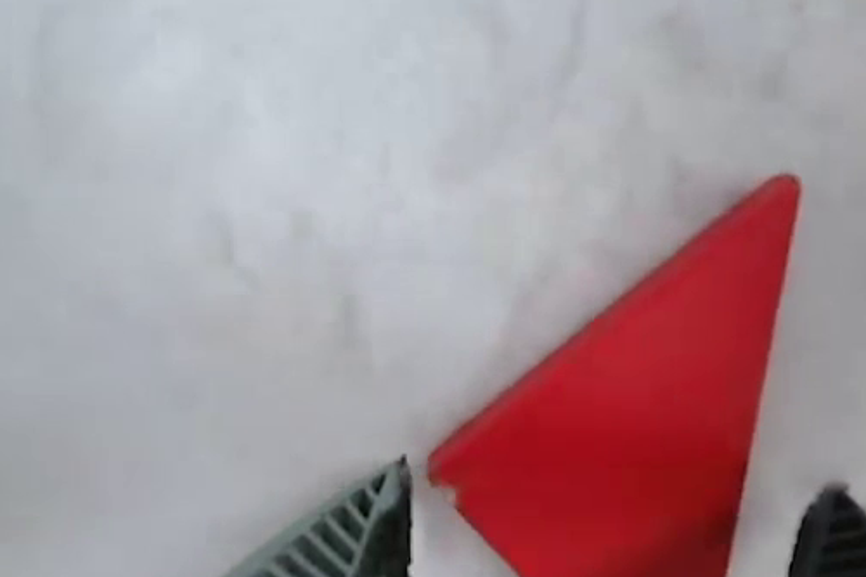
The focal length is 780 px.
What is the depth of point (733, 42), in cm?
11.4
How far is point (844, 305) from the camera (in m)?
0.124
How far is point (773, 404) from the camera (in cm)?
12.7
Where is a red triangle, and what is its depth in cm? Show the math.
Position in the image: (641, 456)
Edge pixels: (483, 410), (748, 462)
Size in the image = √((748 - 483)² + (462 - 410)²) = 270 px
Physical size ≈ 4.2 cm
Distance = focal length × physical size / size in the image = 780 × 4.2 / 270 = 12.1 cm
